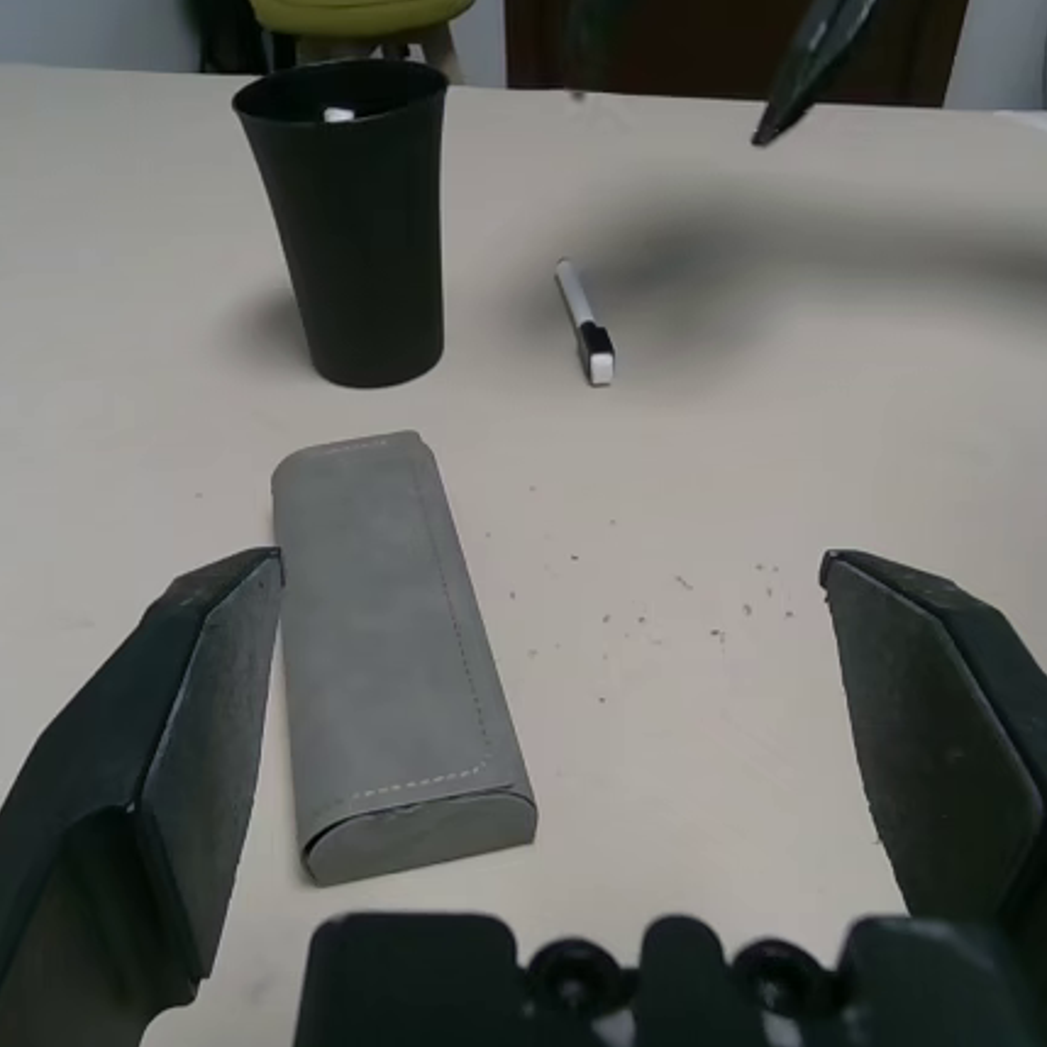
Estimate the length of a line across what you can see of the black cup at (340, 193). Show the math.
Real span ≈ 12.9 cm
Edges: (340, 62), (340, 384)
Span in the image = 384 - 62 = 322 px
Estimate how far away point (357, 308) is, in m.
0.381
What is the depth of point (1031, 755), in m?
0.079
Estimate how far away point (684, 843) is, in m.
0.238
